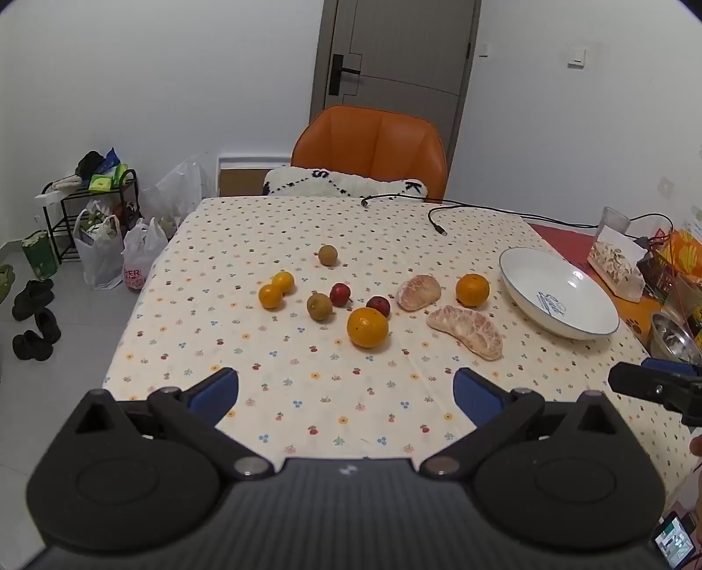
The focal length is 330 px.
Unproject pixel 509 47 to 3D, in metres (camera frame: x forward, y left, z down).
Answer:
(1.137, -0.808, -1.235)

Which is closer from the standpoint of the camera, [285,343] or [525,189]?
[285,343]

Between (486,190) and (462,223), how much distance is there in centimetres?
112.7

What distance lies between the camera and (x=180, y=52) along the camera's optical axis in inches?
46.43

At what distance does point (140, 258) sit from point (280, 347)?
136.8 centimetres

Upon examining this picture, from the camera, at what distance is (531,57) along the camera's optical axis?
40.30 inches

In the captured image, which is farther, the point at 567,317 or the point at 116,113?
the point at 116,113

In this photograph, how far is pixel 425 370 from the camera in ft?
0.974

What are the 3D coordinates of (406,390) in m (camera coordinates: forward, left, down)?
(0.276, -0.051, 0.085)

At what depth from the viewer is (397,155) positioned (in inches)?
37.55

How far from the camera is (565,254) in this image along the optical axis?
587 mm

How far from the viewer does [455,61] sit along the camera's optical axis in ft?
4.801

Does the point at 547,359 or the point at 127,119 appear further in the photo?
the point at 127,119

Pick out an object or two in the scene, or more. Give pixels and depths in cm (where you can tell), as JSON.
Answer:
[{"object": "white empty bowl", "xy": [557, 298], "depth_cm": 42.4}, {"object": "orange chair", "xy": [371, 146], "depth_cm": 97.0}, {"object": "metal bowl", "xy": [671, 337]}]

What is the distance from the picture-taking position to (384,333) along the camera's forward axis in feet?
0.999

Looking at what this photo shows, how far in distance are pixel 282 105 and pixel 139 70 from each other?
86.2cm

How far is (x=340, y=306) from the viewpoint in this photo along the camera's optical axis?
1.175ft

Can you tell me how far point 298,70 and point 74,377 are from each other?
5.908ft
